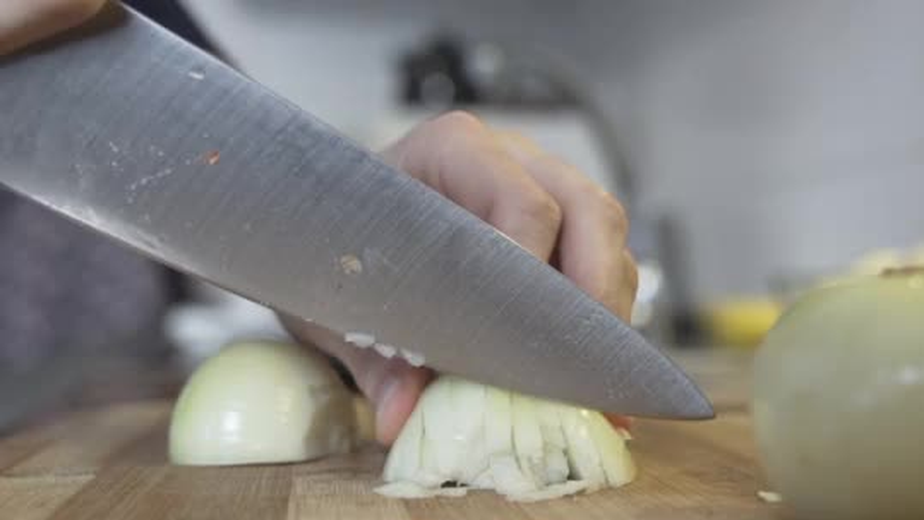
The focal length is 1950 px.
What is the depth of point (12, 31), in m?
0.592
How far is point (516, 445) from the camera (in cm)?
60.8
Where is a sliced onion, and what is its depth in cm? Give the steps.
Position in the image: (501, 445)
Edges: (398, 441), (628, 452)
Span in the image = √((628 - 398)² + (452 - 441)²) = 230 px
Actual span ≈ 7.2 cm
Distance from the camera = focal length × actual span / span in the image = 1950 × 7.2 / 230 = 61.0 cm
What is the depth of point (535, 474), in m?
0.604
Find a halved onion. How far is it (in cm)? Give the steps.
Position in the image: (261, 407)
Edges: (172, 417), (352, 399)
Span in the image = √((352 - 172)² + (417 - 399)²) = 181 px
Actual span ≈ 6.1 cm
Distance from the camera = focal length × actual span / span in the image = 1950 × 6.1 / 181 = 65.7 cm
